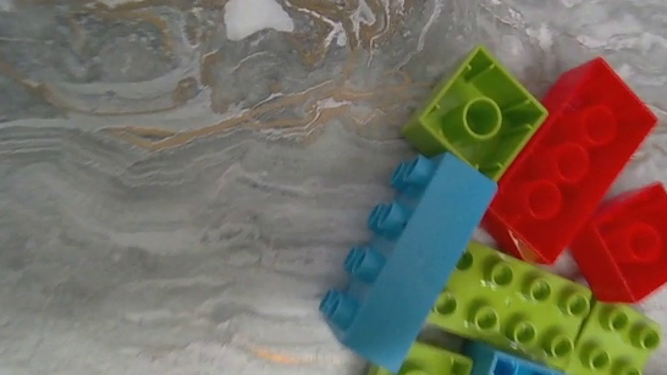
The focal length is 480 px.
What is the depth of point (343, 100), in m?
0.162
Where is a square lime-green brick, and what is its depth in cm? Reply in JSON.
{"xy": [475, 109], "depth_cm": 15.3}
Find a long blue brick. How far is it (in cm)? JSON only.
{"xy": [412, 263], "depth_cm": 13.8}
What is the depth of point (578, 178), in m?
0.158
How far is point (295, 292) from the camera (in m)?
0.163
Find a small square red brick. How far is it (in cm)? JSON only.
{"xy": [634, 242], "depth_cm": 16.5}
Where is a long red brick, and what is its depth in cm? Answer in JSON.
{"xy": [572, 160], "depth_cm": 15.8}
